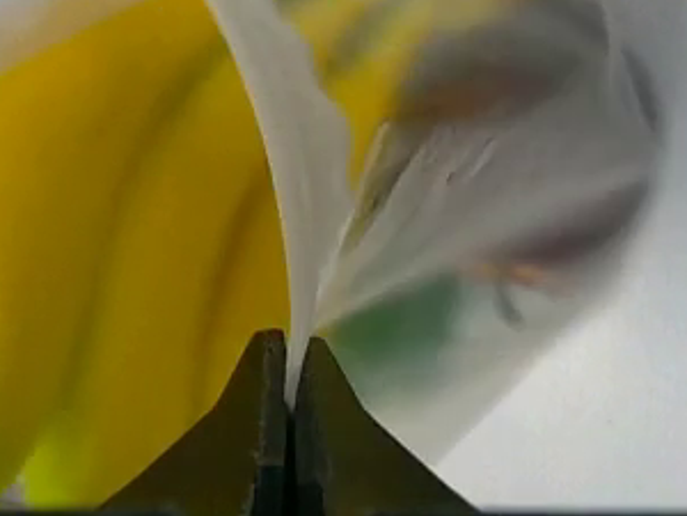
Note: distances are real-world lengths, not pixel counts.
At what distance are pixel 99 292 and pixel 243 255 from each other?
0.111 ft

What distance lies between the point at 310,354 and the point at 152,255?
0.234 feet

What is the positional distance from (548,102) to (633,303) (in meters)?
0.08

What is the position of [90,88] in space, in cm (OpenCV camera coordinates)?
(-5.5, -3.7, 19.1)

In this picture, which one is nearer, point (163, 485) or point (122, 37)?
point (163, 485)

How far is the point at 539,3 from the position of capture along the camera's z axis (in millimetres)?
302

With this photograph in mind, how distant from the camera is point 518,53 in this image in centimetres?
30.2

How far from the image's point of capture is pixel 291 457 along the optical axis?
0.10 metres

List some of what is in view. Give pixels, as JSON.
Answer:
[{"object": "zipper strip", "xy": [246, 69]}]

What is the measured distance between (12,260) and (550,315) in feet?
0.68

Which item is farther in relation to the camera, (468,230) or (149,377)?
(468,230)

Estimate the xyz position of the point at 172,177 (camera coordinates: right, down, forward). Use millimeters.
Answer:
(-38, -18, 198)

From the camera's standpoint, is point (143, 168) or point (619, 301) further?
point (619, 301)

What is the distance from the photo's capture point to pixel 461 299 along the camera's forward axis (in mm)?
306

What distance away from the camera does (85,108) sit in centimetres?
18.9

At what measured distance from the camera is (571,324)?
1.079 ft

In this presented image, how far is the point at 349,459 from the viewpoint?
0.300 feet

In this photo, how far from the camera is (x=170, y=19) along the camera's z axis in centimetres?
21.1
